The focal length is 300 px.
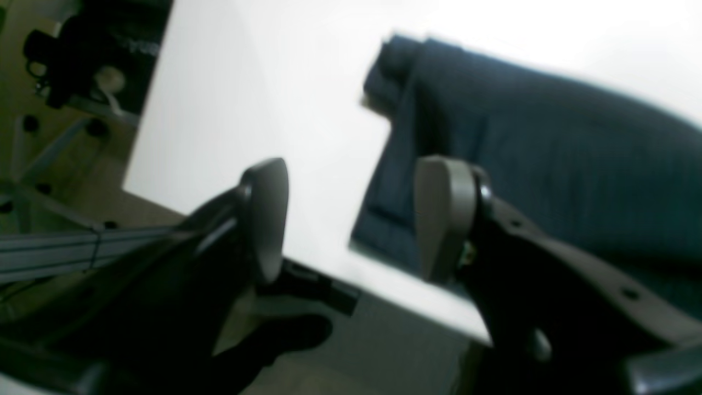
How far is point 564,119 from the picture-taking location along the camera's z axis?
0.553 feet

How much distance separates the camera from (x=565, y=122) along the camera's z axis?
168 mm

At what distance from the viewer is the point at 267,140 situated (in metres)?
0.21

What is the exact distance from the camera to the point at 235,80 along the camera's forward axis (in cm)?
21.9

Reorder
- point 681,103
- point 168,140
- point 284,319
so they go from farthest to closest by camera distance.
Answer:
point 284,319 > point 168,140 > point 681,103

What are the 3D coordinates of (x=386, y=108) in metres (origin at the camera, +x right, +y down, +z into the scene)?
(0.019, -0.059, 0.192)

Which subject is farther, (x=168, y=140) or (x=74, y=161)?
(x=74, y=161)

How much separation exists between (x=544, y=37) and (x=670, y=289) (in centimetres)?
15.8

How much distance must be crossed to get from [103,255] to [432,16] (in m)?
0.68

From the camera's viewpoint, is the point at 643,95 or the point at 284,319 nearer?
the point at 643,95

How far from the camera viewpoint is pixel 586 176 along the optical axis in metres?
0.17

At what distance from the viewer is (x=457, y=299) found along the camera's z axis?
17.4 centimetres

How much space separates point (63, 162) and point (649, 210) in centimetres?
175.4

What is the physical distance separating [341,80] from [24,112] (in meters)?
1.91

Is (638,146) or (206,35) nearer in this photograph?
(638,146)

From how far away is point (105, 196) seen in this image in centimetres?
115.4

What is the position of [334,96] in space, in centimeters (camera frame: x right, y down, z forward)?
(-1.5, -7.0, 20.0)

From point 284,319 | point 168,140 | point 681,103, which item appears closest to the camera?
point 681,103

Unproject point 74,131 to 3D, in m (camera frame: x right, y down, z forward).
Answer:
(-1.178, -0.286, 1.223)

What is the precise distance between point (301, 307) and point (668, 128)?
89.9 centimetres

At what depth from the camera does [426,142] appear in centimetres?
18.5

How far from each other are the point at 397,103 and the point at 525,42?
84 mm

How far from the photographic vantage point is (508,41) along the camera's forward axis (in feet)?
0.59
